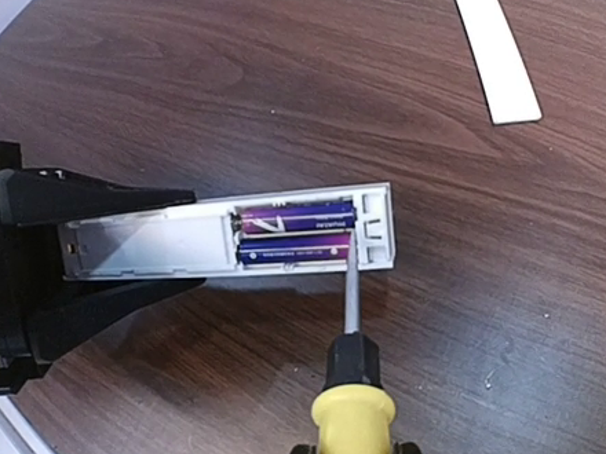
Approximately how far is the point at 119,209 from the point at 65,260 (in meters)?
0.05

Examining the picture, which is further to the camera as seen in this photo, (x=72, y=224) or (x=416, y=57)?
(x=416, y=57)

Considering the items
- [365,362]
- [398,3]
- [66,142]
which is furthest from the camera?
[66,142]

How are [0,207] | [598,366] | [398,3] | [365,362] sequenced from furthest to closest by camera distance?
1. [398,3]
2. [598,366]
3. [0,207]
4. [365,362]

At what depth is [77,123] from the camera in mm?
346

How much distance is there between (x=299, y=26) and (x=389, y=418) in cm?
29.5

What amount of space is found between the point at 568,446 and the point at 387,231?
127 millimetres

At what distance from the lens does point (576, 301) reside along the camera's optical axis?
7.49 inches

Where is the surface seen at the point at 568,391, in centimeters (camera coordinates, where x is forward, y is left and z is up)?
(17.5, -11.6, -7.4)

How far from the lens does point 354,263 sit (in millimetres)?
159

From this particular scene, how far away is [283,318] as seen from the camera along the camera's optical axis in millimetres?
228

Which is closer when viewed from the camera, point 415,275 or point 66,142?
point 415,275

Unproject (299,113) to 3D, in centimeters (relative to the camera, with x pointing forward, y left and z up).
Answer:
(28.3, 0.3, 7.0)

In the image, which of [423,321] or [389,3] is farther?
[389,3]

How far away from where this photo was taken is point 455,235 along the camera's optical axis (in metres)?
0.22

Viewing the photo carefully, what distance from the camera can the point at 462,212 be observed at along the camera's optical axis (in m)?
0.23

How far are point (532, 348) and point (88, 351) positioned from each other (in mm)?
239

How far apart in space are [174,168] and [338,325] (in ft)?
0.49

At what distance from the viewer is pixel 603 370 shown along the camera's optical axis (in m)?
0.17

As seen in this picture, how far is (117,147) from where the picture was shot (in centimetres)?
31.7

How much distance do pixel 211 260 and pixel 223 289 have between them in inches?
2.76

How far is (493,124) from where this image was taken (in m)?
0.24

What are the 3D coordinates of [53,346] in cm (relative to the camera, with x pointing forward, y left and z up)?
(16.1, 9.8, -4.6)
